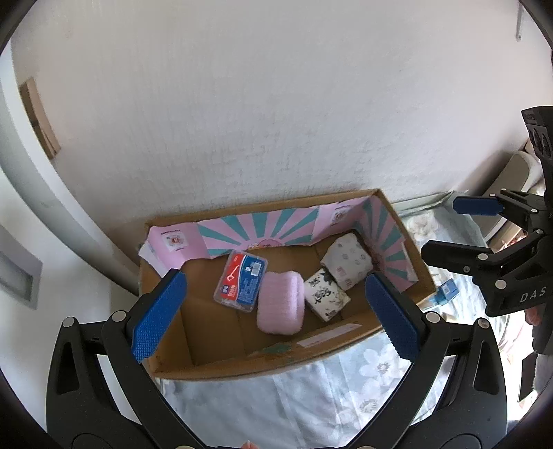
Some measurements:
Given the spot at pixel <156, 332> and the spot at pixel <230, 317>, the farther one from the lens is the spot at pixel <230, 317>.
The camera sees the spot at pixel <273, 320> at a depth of 10 in.
Measured point to point, the spot at pixel <363, 373> and the spot at pixel <156, 332> are 12 in apart.
The estimated depth of the spot at pixel <148, 73> from the camera is 5 in.
Of the spot at pixel <366, 69> and the spot at pixel <363, 373>, nearest the camera position is the spot at pixel <366, 69>.
The picture puts the spot at pixel <230, 75> at a depth of 6 in.
The spot at pixel <148, 73> and the spot at pixel <230, 317> are 12 in apart.
The real-world distance between the spot at pixel <273, 320> and the spot at pixel <366, 69> is approximately 12 in.
